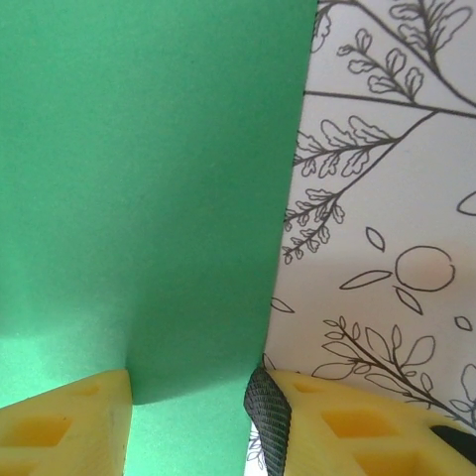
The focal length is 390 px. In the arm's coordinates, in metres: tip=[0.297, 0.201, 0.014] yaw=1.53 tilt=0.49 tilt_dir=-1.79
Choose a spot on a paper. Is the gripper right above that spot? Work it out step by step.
Paper: pixel (390, 304)
Spot straight below the gripper: (199, 383)
Offset right in the image ≈ 0.037 m
Offset up in the image ≈ 0.029 m
Image right, in the arm's axes = (cos(yaw), sin(yaw)) = (cos(1.53), sin(1.53)) = (0.041, 0.999)
Image up, in the arm's axes = (-sin(yaw), cos(yaw)) = (-0.999, 0.041)
Move = offset right × image right + offset up × image up = 0.037 × (0.041, 0.999) + 0.029 × (-0.999, 0.041) = (-0.027, 0.038) m
Target = tip + move = (0.297, 0.201) + (-0.027, 0.038) = (0.270, 0.239) m
Distance to move = √((-0.027)² + 0.038²) = 0.047 m
Lined up (within 0.02 m)? 0.047 ≥ 0.02, so no
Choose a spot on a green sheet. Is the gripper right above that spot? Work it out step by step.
Green sheet: pixel (101, 146)
Spot straight below the gripper: (199, 383)
Offset right in the image ≈ -0.021 m
Offset up in the image ≈ 0.055 m
Image right, in the arm's axes = (cos(yaw), sin(yaw)) = (cos(1.53), sin(1.53)) = (0.041, 0.999)
Image up, in the arm's axes = (-sin(yaw), cos(yaw)) = (-0.999, 0.041)
Move = offset right × image right + offset up × image up = -0.021 × (0.041, 0.999) + 0.055 × (-0.999, 0.041) = (-0.056, -0.019) m
Target = tip + move = (0.297, 0.201) + (-0.056, -0.019) = (0.241, 0.182) m
Distance to move = √((-0.056)² + (-0.019)²) = 0.059 m
Lined up (within 0.02 m)? 0.059 ≥ 0.02, so no
